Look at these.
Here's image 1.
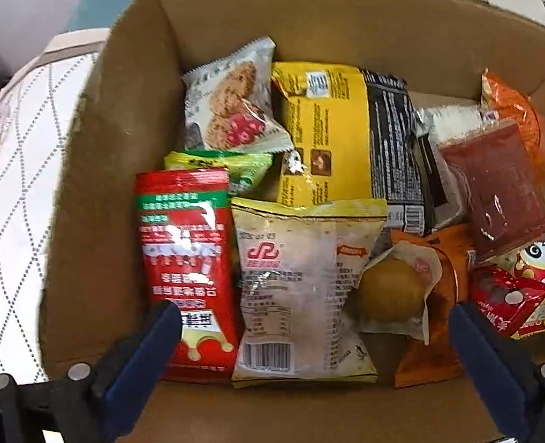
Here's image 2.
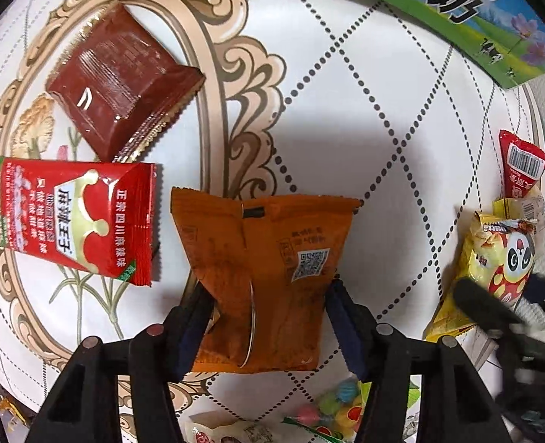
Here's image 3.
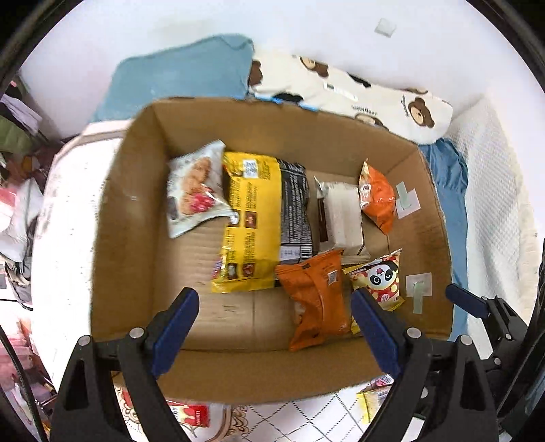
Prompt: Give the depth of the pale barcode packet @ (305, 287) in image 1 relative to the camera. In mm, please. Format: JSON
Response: {"value_mm": 163}

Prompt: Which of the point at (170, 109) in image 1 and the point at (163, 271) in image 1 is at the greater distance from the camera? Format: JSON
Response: {"value": "point at (170, 109) in image 1"}

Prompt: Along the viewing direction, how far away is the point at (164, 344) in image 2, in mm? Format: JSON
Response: {"value_mm": 69}

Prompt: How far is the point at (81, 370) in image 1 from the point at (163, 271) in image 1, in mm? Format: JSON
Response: {"value_mm": 118}

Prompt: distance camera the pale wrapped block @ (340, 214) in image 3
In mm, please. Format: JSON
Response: {"value_mm": 244}

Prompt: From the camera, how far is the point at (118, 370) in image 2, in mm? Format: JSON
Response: {"value_mm": 58}

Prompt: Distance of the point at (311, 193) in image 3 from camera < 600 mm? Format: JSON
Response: {"value": true}

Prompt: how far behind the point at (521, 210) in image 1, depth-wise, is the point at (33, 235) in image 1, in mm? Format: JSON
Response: {"value_mm": 70}

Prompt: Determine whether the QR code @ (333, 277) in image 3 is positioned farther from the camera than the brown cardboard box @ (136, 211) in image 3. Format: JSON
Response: {"value": true}

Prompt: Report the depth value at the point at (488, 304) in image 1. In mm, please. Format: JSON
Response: {"value_mm": 160}

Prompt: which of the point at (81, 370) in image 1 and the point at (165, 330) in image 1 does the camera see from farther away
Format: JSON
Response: {"value": "point at (165, 330) in image 1"}

